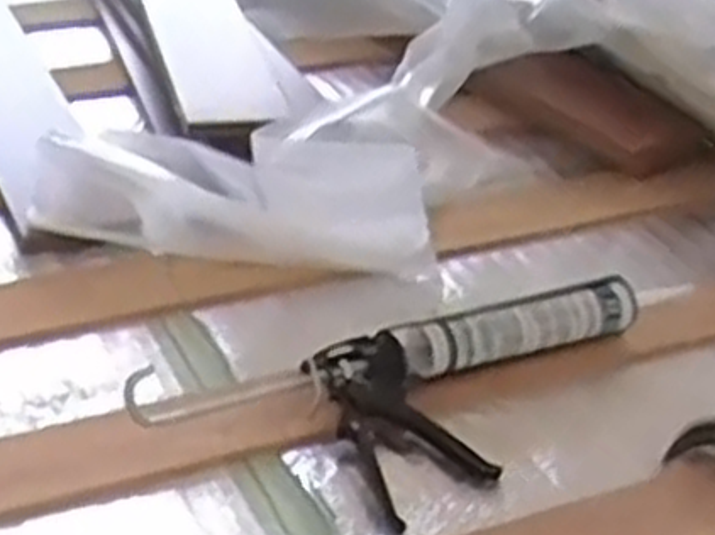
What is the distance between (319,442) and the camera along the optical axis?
3.306ft

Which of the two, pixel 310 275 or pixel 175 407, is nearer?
pixel 175 407

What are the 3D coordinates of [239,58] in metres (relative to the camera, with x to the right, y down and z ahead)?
(-0.144, -0.255, 1.450)

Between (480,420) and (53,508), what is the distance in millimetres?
386

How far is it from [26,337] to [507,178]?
0.629 metres

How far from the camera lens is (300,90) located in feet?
4.674

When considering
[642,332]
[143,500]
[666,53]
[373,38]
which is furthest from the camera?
[373,38]

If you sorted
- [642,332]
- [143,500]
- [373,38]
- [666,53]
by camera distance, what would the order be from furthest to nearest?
[373,38], [666,53], [642,332], [143,500]

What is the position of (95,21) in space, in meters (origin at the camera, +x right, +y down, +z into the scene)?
(-0.382, -0.361, 1.717)

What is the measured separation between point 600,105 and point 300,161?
1.791 ft

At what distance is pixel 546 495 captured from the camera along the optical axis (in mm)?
1013

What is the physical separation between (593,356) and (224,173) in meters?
0.406

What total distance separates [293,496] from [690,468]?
34.6 centimetres

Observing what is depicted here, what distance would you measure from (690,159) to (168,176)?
0.651 meters

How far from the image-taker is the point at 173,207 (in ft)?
4.087

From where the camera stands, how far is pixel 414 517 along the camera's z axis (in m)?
0.959

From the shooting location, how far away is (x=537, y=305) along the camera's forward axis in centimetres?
111.4

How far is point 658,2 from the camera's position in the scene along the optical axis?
158.4 cm

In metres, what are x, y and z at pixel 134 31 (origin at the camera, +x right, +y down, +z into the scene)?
(-0.302, -0.322, 1.600)

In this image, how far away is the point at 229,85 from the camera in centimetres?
139.0

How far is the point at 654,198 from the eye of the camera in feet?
4.844

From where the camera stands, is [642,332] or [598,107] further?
[598,107]

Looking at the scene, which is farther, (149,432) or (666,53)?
(666,53)
